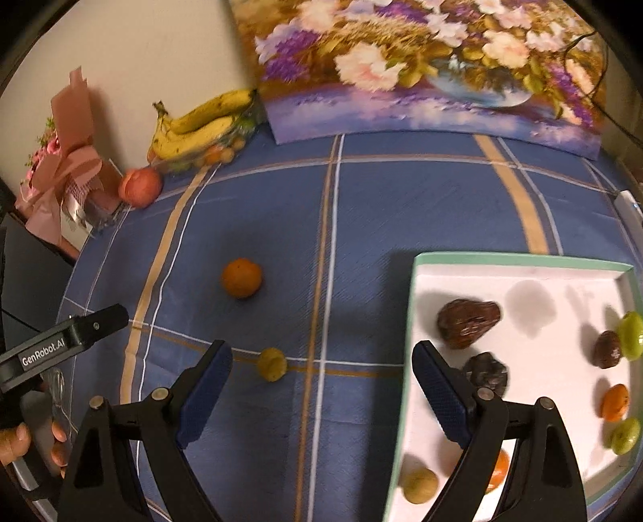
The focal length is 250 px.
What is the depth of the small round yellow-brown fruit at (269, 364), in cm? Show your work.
Real size ≈ 2.2 cm
Endpoints: (258, 371), (285, 357)
Size in the image = sqrt((285 - 258)^2 + (371 - 357)^2) = 30 px
Depth = focal length * real size / size in the image = 250 * 2.2 / 30 = 18.3 cm
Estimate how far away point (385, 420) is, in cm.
14.7
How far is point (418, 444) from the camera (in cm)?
13.1
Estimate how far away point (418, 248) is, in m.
0.199
